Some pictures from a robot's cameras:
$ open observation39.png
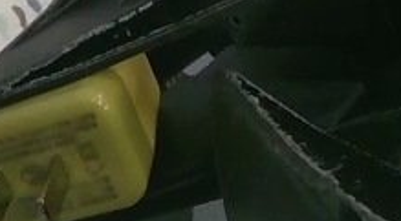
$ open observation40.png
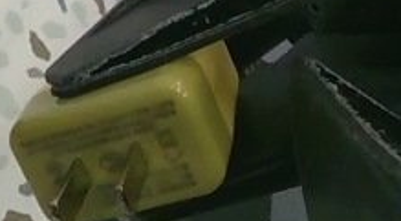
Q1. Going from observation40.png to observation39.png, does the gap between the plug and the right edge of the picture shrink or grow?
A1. grow

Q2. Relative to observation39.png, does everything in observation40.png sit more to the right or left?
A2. right

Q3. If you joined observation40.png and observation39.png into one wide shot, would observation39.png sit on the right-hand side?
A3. yes

